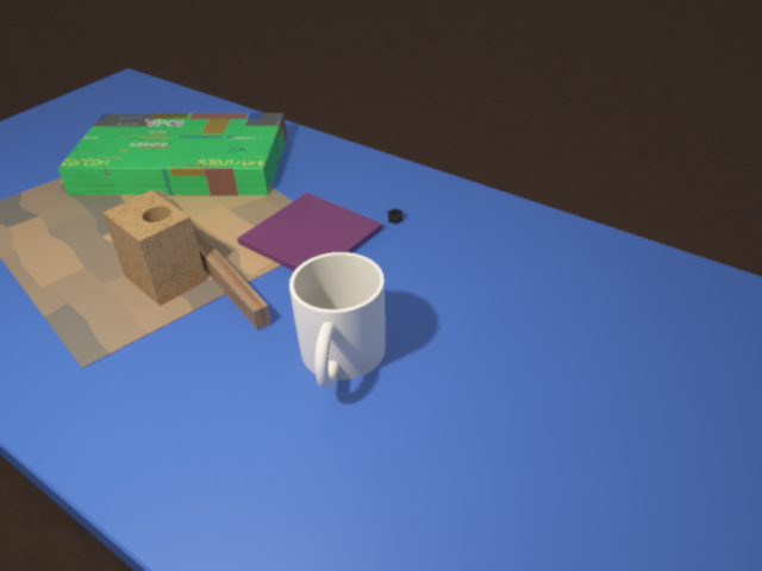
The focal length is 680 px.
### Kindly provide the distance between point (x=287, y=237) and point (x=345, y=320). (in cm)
21.0

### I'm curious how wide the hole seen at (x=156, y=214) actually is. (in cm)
2.5

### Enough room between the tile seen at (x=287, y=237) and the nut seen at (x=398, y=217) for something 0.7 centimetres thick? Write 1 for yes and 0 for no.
1

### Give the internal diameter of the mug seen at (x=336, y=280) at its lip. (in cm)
6.8

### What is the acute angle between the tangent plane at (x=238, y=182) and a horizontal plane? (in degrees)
90

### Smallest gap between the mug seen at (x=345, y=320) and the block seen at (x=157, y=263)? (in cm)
12.9

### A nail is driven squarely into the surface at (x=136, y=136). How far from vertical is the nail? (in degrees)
0

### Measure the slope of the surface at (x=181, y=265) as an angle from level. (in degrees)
90

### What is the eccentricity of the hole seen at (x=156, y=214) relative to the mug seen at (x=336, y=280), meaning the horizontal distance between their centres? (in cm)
19.5

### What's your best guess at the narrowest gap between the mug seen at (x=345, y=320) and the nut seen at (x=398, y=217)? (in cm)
15.4

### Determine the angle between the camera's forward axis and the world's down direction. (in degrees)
50

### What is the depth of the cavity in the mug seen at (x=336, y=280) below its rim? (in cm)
7.0

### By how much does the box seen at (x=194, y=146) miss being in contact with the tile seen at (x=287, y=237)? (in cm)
4.0

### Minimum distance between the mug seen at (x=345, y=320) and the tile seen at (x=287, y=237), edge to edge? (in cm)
5.9

